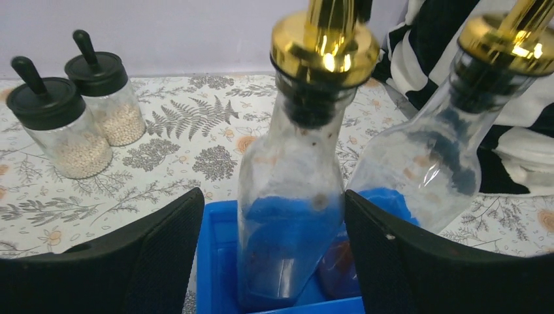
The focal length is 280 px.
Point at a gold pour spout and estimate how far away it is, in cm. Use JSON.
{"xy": [324, 42], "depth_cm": 8.2}
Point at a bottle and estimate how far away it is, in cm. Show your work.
Position in the image: (45, 103)
Endpoints: (29, 134), (81, 97)
Size in the image = √((81 − 29)² + (134 − 97)²) = 64 px
True size ≈ 6.3 cm
Depth = focal length × true size ÷ size in the image = 280 × 6.3 ÷ 64 = 27.6 cm
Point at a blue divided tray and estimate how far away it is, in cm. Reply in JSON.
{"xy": [218, 210], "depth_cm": 25.5}
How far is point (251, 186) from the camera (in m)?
0.132
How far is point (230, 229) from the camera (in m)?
0.277
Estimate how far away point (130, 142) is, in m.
0.395
